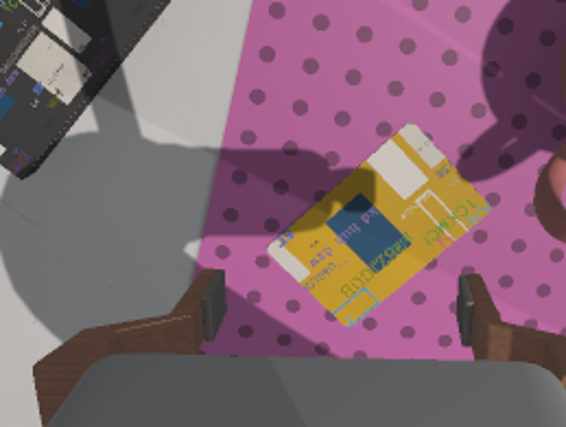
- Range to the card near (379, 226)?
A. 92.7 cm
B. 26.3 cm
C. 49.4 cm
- B. 26.3 cm
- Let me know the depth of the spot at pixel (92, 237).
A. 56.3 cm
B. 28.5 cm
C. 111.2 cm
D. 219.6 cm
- B. 28.5 cm
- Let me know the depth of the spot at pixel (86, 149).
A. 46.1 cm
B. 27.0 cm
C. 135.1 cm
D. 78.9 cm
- B. 27.0 cm
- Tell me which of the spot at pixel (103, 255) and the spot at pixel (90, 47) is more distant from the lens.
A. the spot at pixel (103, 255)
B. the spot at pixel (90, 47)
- A. the spot at pixel (103, 255)
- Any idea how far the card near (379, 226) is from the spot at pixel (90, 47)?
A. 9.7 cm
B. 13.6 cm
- B. 13.6 cm
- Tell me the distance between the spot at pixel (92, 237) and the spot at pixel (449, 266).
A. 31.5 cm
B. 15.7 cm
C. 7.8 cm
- B. 15.7 cm
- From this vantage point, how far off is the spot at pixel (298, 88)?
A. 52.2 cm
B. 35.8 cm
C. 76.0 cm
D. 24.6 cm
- D. 24.6 cm
